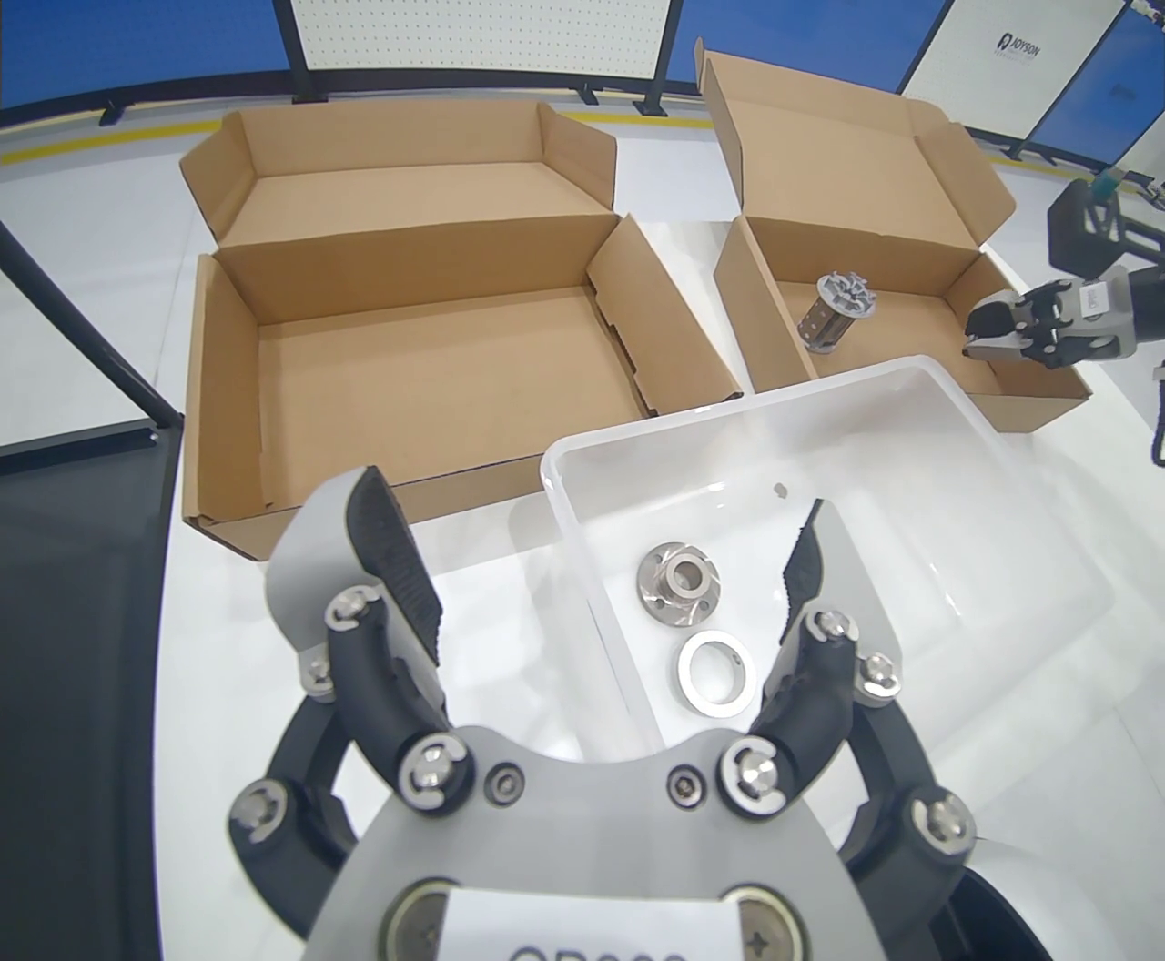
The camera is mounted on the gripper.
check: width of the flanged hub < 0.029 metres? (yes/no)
No
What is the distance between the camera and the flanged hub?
Roughly 0.284 metres
